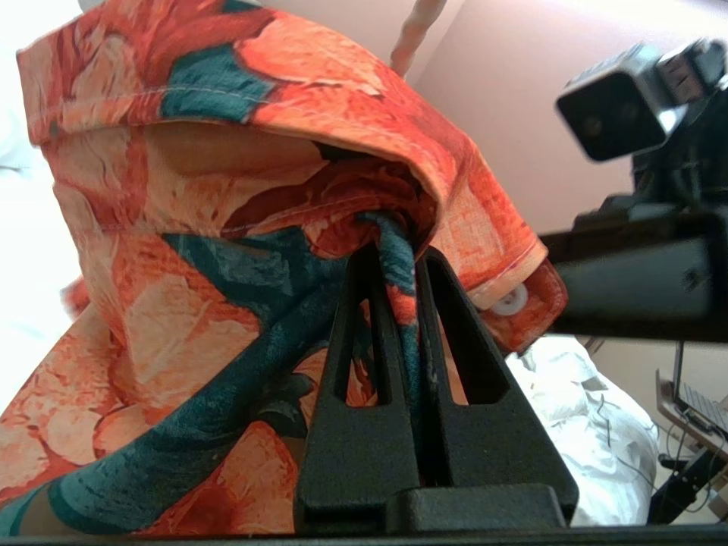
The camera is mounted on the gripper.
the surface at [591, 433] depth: 45.9 inches
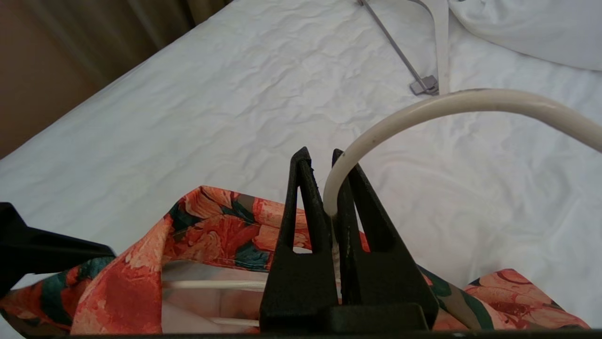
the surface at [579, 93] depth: 21.7 inches
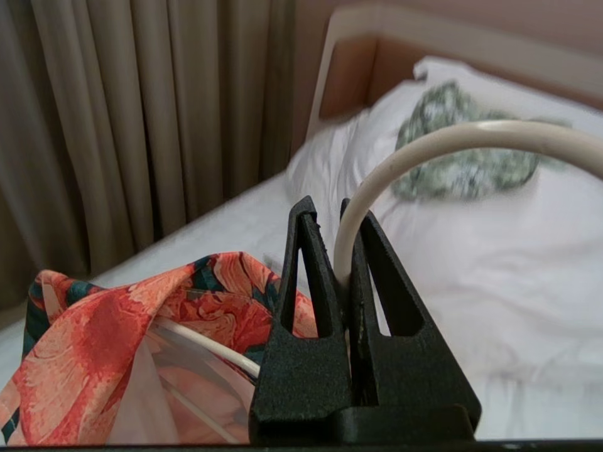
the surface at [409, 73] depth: 62.1 inches
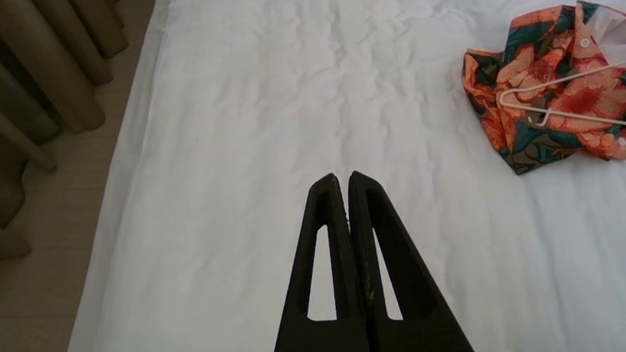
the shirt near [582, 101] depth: 24.0 inches
